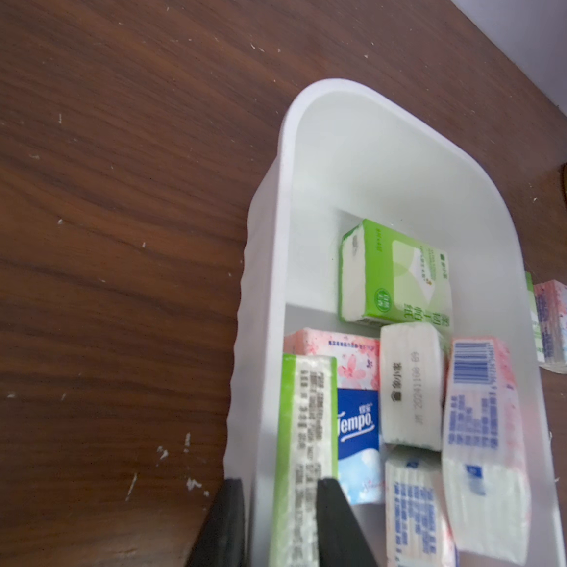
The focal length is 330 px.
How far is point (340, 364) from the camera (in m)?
0.149
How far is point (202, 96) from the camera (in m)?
0.187
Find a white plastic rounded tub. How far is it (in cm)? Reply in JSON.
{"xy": [362, 163], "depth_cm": 18.3}
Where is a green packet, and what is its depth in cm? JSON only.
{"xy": [394, 288], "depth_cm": 18.0}
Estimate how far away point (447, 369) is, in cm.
15.4
